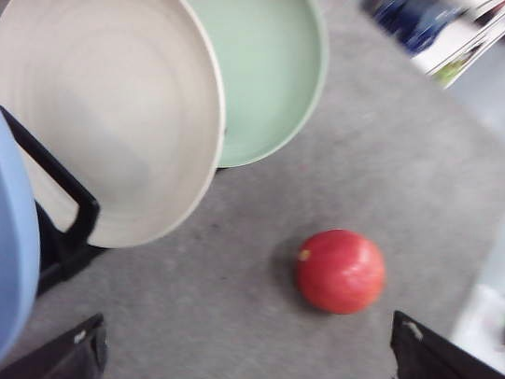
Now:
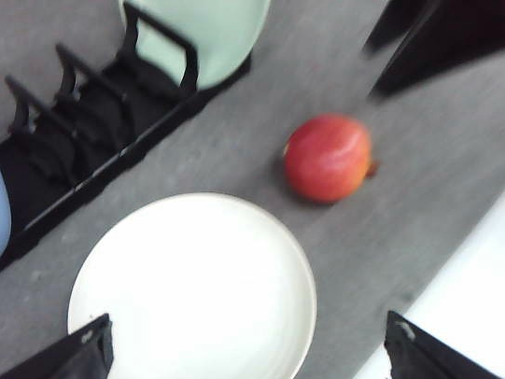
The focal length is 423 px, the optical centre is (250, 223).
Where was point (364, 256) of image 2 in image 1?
[365, 372]
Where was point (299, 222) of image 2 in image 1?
[305, 328]
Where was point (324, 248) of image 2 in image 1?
[329, 361]
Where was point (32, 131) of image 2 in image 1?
hidden
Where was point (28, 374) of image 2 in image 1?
on the gripper
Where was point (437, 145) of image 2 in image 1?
[410, 262]
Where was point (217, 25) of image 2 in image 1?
[240, 108]
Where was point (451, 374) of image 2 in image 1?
on the gripper
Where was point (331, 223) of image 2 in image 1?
[333, 333]
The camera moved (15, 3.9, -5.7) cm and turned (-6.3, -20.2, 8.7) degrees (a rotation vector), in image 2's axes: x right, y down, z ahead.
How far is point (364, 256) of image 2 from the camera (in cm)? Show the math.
Match in image 1: (365, 372)
Lens distortion: small
With the camera's turn undone = (365, 372) rotated by (6.3, 20.2, -8.7) degrees = (566, 310)
Parallax in x = 566 - 364 = 202 px
Pixels from centre = 566 - 250 = 316 px
Depth = (focal length × move right - pixels from centre × move ahead) / parallax = (423 × 15 - 316 × (-5.7)) / 202 = (6345 - (-1801.2)) / 202 = 8146.2 / 202 = 40.3 cm
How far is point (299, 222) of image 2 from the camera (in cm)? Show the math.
Match in image 1: (305, 328)
Lens distortion: small
With the camera's turn undone = (305, 328) rotated by (6.3, 20.2, -8.7) degrees = (482, 267)
Parallax in x = 482 - 299 = 183 px
Pixels from centre = 482 - 250 = 232 px
Depth = (focal length × move right - pixels from centre × move ahead) / parallax = (423 × 15 - 232 × (-5.7)) / 183 = (6345 - (-1322.4)) / 183 = 7667.4 / 183 = 41.9 cm
